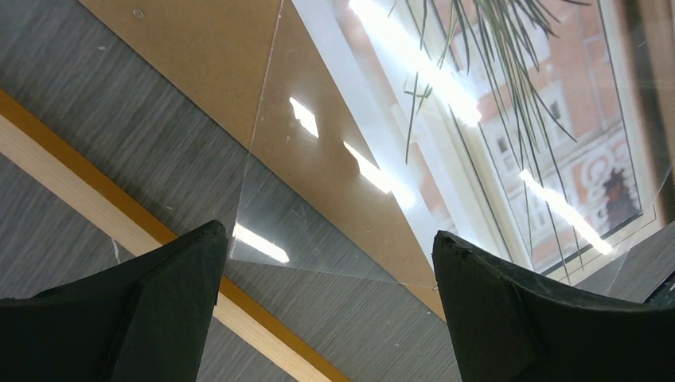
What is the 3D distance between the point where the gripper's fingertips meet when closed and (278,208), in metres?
0.071

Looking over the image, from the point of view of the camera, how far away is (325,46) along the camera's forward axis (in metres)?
0.186

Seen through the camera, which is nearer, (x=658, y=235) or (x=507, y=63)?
(x=507, y=63)

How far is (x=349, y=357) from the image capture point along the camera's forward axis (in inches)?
10.09

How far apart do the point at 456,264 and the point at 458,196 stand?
0.120 m

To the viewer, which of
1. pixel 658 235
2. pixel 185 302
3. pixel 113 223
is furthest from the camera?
pixel 658 235

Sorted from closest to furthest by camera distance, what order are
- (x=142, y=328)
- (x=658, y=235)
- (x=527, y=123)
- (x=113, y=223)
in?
(x=142, y=328), (x=113, y=223), (x=527, y=123), (x=658, y=235)

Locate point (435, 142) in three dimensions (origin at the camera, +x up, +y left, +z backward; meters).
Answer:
(0.031, -0.061, -0.215)

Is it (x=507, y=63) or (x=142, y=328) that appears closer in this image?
(x=142, y=328)

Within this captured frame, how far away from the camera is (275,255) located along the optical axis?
0.721 ft

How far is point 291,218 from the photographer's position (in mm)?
215

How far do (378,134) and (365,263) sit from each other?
88 mm

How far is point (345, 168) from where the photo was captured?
0.209 m

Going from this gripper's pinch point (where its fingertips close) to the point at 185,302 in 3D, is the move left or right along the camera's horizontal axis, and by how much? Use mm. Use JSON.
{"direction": "left", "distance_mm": 44}

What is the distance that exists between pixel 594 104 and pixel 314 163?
193 mm

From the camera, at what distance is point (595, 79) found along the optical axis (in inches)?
8.82

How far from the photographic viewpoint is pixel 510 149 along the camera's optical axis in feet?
0.743

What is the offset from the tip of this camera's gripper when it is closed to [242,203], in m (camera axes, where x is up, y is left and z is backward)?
(0.012, 0.054, -0.057)

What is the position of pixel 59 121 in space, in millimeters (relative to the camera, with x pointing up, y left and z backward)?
(36, 142, -174)

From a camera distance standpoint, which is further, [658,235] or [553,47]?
[658,235]

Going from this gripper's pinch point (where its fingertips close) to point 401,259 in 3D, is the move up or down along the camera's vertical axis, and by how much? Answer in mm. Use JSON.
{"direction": "down", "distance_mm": 28}

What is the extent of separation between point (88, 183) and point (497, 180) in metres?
0.240

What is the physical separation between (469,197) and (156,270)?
197mm

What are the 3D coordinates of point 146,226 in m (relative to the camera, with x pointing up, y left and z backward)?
(-0.018, 0.103, -0.185)

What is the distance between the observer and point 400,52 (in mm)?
194

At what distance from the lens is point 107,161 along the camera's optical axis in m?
0.184

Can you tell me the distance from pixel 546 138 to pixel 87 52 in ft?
0.894
